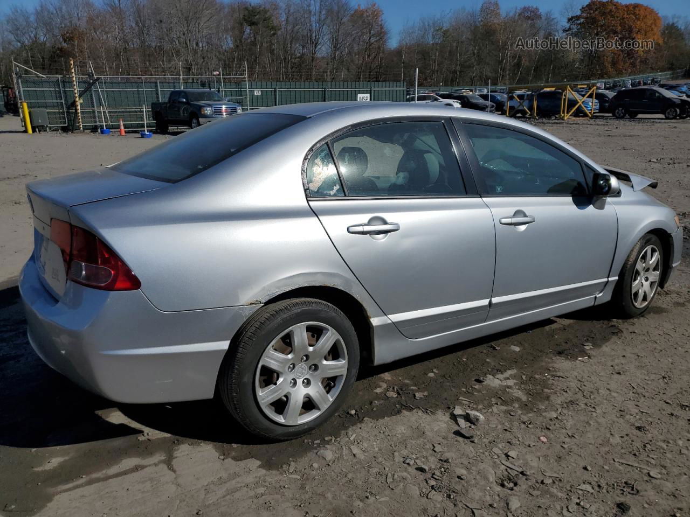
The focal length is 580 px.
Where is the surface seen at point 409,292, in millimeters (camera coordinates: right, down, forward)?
(356, 184, 3182)

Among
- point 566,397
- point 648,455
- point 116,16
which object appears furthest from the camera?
point 116,16

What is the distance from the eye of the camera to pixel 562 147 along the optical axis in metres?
4.05

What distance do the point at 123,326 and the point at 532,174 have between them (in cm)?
280

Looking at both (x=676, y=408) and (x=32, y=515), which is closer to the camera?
(x=32, y=515)

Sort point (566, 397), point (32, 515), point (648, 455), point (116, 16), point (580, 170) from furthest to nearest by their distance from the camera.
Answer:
point (116, 16), point (580, 170), point (566, 397), point (648, 455), point (32, 515)

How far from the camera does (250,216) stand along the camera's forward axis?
8.86ft

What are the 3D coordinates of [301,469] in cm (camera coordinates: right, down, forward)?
(-20, 100, 273)

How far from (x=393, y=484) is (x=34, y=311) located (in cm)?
187

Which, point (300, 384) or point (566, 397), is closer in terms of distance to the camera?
point (300, 384)

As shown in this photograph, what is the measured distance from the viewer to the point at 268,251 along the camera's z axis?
2682 millimetres

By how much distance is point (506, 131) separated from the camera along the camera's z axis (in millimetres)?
3836

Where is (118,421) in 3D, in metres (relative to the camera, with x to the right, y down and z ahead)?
(-1.22, 0.88, 3.13)

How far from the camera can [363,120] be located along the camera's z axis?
3.22 meters

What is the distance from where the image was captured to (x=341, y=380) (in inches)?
119

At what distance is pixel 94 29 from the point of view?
59438 mm

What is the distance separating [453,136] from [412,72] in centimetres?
7056

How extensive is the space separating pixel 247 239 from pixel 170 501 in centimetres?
118

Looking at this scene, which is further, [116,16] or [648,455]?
[116,16]

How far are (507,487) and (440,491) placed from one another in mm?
311

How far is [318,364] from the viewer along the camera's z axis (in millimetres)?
2922

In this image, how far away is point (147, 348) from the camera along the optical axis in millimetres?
2516

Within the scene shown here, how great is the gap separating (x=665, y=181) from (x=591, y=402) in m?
9.42
